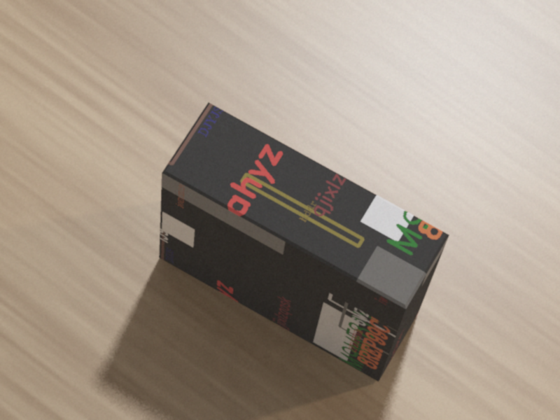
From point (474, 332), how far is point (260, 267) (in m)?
0.083

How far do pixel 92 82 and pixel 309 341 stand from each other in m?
0.116

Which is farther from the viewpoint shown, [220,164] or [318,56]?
[318,56]

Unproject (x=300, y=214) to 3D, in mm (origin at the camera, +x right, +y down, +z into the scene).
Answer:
(6, 1, 583)

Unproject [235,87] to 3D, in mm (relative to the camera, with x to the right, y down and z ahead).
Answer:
(-15, -41, 676)

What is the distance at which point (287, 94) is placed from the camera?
2.221 feet

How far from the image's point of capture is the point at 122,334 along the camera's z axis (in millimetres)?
641

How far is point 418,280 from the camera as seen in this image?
1.895ft

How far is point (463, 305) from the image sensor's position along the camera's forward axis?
0.652m

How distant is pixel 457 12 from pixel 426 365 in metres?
0.129

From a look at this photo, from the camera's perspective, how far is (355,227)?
22.93 inches

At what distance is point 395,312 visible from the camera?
581mm

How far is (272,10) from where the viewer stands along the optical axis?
2.259 ft

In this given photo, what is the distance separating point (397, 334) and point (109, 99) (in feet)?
0.455

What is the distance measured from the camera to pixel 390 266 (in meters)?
0.579

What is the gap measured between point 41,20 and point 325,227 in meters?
0.154

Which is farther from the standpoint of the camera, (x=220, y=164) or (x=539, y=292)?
(x=539, y=292)

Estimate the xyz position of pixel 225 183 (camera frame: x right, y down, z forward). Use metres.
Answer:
(-0.016, -0.008, 0.585)

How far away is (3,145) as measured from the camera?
2.174 feet

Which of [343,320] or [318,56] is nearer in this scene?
[343,320]

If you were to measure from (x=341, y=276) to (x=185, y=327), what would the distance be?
0.269ft
